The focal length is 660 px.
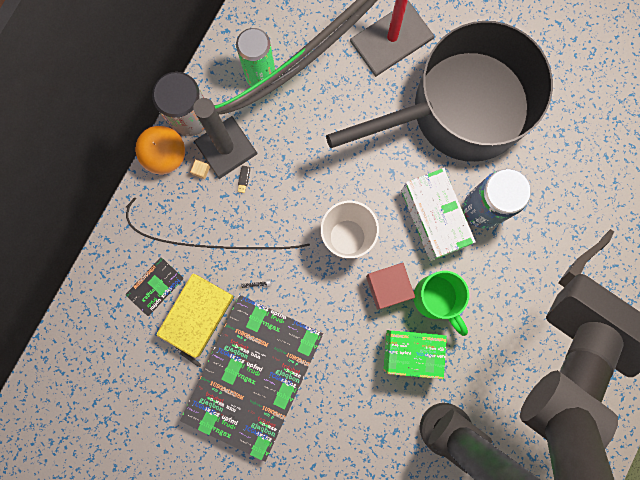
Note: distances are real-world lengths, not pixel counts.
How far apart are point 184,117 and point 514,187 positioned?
1.680 ft

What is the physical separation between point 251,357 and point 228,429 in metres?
0.117

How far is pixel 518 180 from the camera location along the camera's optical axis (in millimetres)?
960

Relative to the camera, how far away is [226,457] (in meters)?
1.055

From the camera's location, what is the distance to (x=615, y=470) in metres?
1.050

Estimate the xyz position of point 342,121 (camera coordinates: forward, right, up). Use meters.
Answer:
(1.124, 0.039, 0.203)

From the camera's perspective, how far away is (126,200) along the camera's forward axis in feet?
3.636

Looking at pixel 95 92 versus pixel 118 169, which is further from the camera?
pixel 118 169

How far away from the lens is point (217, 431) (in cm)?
103.4

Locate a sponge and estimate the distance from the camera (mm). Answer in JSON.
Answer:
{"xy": [195, 315], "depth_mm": 1051}

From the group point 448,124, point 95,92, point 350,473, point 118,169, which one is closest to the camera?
point 350,473

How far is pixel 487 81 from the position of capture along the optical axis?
112.8 cm

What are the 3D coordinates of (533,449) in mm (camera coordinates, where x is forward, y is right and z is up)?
(1055, 343, -336)

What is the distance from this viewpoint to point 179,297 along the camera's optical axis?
1.055 meters

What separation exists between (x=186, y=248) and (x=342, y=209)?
0.896 ft

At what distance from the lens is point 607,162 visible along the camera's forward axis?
111.3 cm

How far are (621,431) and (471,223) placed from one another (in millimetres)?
410

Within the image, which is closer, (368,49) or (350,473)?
(350,473)

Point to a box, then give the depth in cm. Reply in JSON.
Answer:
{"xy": [415, 354], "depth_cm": 99.8}
